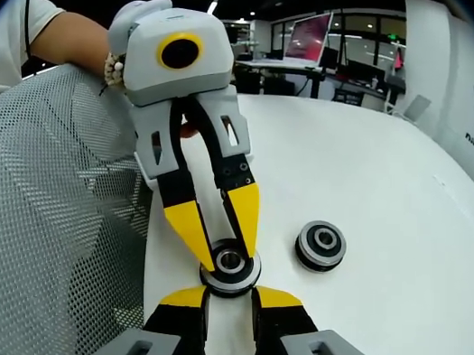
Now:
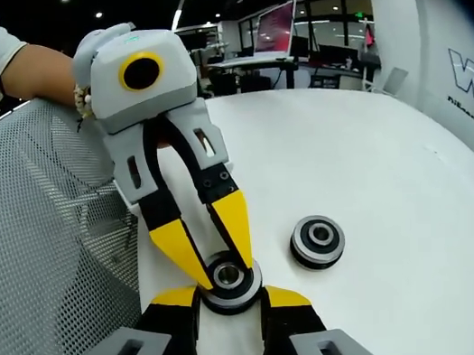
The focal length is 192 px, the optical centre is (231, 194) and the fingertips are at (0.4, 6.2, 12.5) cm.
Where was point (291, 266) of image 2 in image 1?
[293, 263]
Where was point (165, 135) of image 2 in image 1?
[192, 117]
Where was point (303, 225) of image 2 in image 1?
[310, 228]
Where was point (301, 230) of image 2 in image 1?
[307, 232]
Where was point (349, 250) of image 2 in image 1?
[349, 258]
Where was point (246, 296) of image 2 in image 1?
[243, 283]
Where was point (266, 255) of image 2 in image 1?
[270, 249]
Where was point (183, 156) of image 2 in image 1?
[207, 141]
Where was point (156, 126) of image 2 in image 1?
[185, 106]
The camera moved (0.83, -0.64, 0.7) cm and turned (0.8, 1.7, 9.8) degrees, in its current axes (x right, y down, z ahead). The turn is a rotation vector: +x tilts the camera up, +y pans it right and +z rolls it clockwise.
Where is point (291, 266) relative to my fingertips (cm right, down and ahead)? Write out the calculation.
Same point in image 1: (293, 263)
Lens distortion: small
With the camera's turn undone = (293, 263) rotated by (-0.8, -1.7, -9.8) degrees = (298, 254)
Disparity in y = 254 - 266 = -12 px
Pixels from centre = 254 - 194 = 60 px
Depth = (focal length * move down - pixels from centre * move ahead) / disparity = (192 * (-0.64) - 60 * 0.7) / (-12) = (-122.88 - 42) / (-12) = -164.88 / (-12) = 13.7 cm
Right of the camera ~ 4.7 cm
Down from the camera ~ 5.6 cm
Offset = (right, down, depth) - fingertips = (4.7, 5.6, 13.7) - (0.4, 6.2, 12.5) = (4.3, -0.6, 1.2) cm
Would closing now pinch that exact spot? maybe
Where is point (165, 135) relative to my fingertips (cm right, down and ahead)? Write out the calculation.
Same point in image 1: (192, 117)
Lens distortion: too large to triangulate
Depth by eye ~ 13.7 cm
Right of the camera ~ -5.1 cm
Down from the camera ~ -4.6 cm
Offset = (right, down, depth) - fingertips = (-5.1, -4.6, 13.7) - (0.4, 6.2, 12.5) = (-5.5, -10.8, 1.2) cm
Would closing now pinch that exact spot? no
